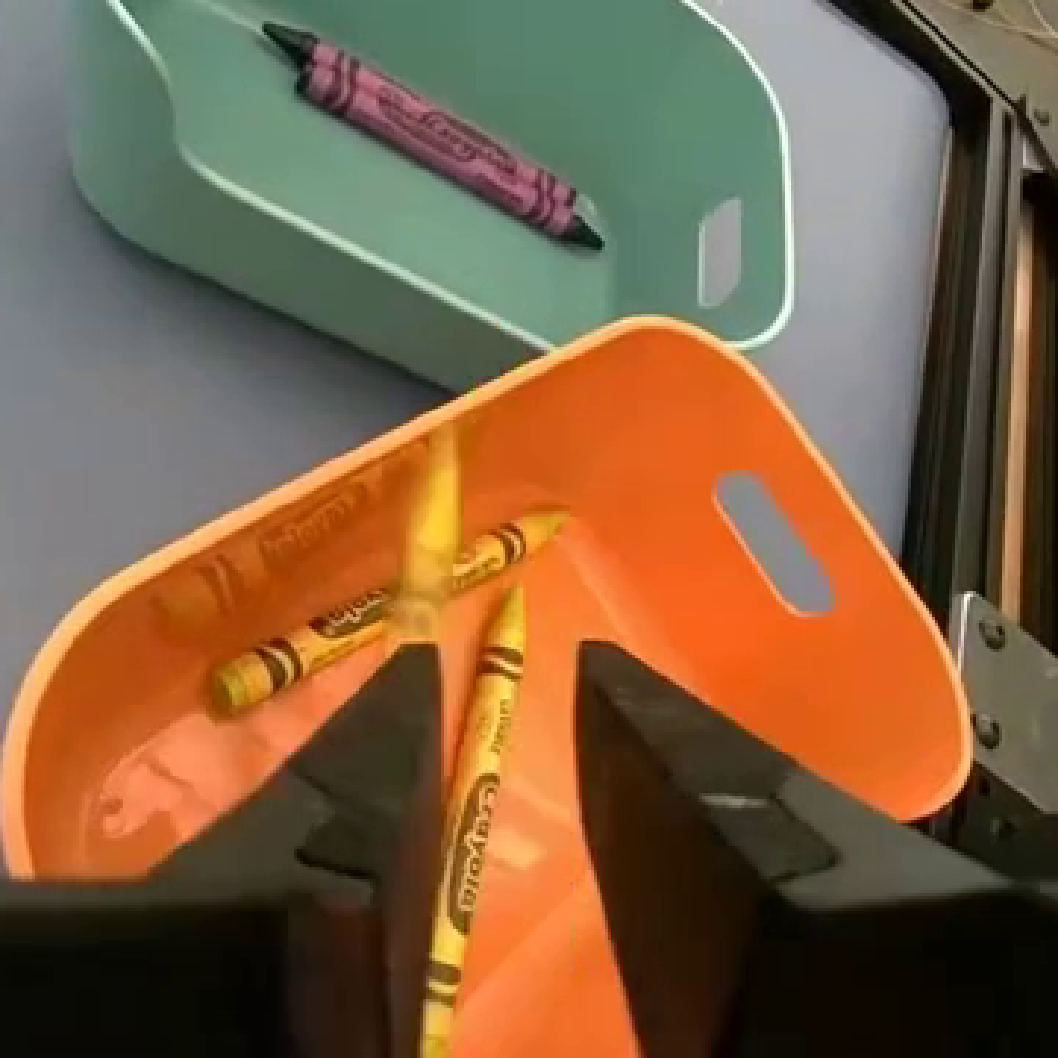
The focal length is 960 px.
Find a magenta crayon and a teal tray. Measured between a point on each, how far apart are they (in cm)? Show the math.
Magenta crayon: pixel (348, 89), depth ≈ 23.8 cm
Teal tray: pixel (609, 83), depth ≈ 24.5 cm
Offset across the image ≈ 6.7 cm
Depth offset = 24.5 − 23.8 = 0.7 cm
Distance = √(offset across the image² + depth offset²) = √(6.7² + 0.7²) = 6.7 cm
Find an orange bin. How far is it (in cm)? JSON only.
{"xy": [609, 436], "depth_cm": 20.2}
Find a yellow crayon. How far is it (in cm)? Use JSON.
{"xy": [504, 648], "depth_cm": 19.6}
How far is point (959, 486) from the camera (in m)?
0.292
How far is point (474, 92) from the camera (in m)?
0.252
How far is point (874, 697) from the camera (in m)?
0.189
